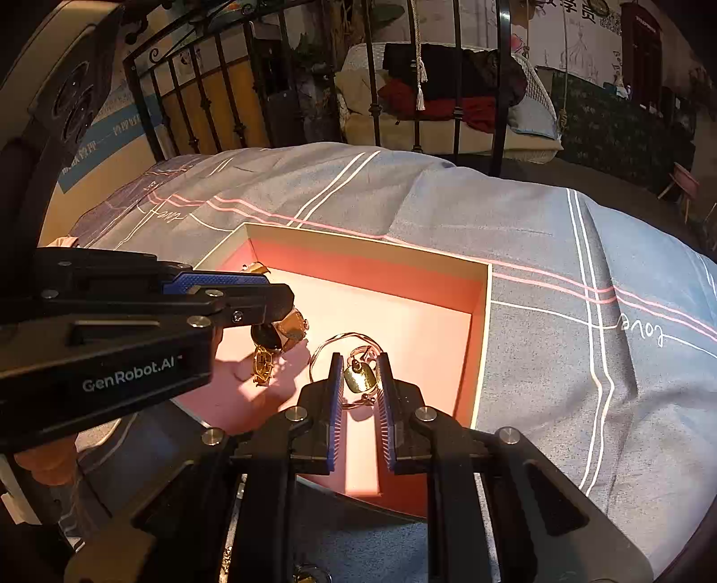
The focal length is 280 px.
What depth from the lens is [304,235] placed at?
202 millimetres

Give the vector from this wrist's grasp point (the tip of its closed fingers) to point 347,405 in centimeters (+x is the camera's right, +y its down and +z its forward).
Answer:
(-0.6, 3.2, 2.4)

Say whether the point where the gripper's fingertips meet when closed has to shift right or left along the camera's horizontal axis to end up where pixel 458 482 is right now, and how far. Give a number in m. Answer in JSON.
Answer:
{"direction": "right", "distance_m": 0.023}

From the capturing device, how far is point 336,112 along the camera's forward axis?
1079 millimetres

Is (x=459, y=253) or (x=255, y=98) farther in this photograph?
(x=255, y=98)

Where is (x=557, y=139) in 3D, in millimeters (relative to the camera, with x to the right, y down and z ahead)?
(923, -692, 876)

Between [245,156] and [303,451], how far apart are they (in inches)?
20.59

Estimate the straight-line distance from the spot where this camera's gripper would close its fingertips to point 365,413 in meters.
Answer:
0.041

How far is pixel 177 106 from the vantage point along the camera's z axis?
0.676 metres

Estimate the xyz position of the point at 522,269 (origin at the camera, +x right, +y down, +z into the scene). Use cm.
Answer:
(14.6, -1.8, 21.2)

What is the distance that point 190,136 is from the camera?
766 millimetres

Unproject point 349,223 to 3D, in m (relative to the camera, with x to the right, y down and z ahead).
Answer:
(-0.008, -0.067, 0.276)

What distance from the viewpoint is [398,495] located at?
115 millimetres

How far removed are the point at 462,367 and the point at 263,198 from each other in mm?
287

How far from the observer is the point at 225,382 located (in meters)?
0.168

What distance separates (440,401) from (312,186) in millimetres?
286

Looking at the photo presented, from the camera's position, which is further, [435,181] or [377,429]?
[435,181]

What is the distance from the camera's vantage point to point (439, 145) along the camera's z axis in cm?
104.6

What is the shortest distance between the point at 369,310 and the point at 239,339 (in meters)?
0.100

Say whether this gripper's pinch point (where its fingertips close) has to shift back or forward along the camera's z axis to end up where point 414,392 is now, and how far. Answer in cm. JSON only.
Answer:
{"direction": "back", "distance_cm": 3.6}

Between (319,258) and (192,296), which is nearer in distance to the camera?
(192,296)

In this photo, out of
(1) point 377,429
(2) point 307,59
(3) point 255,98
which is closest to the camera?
(1) point 377,429

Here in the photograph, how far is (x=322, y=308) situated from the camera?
20.8 cm

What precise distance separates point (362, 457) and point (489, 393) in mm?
84

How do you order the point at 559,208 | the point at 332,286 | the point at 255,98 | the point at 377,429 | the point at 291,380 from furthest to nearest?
the point at 255,98
the point at 559,208
the point at 332,286
the point at 291,380
the point at 377,429

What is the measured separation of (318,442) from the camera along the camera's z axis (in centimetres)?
7.1

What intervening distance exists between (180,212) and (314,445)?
41.4cm
